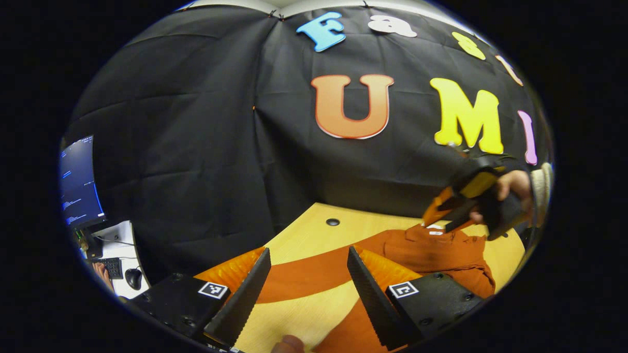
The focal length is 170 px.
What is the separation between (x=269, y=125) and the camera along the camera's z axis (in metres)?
0.616

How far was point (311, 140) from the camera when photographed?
0.602m

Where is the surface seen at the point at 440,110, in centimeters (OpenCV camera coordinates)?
(43.2, -25.9, 39.7)

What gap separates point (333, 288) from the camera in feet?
0.951

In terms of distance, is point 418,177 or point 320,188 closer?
point 418,177

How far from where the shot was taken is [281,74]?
21.53 inches

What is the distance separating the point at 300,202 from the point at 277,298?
551mm

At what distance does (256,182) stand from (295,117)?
343mm

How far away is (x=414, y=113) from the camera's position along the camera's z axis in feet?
1.467

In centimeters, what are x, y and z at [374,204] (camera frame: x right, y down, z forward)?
(24.6, 12.6, 63.1)

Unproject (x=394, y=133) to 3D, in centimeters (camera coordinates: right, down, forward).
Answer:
(27.0, -16.5, 49.6)

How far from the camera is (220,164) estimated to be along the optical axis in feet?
1.810

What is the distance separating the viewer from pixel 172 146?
1.325 feet

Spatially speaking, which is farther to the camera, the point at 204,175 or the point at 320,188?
the point at 320,188

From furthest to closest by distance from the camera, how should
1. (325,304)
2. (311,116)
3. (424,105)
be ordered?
(311,116) → (424,105) → (325,304)

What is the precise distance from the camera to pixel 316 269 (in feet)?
1.147

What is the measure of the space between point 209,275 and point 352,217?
0.624 metres

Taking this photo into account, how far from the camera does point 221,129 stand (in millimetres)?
519

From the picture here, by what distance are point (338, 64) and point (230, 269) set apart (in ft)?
2.363

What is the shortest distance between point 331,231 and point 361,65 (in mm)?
706

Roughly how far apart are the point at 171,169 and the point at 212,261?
52.0 centimetres

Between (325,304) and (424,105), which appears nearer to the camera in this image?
(325,304)

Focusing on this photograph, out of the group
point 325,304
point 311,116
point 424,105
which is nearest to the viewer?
point 325,304
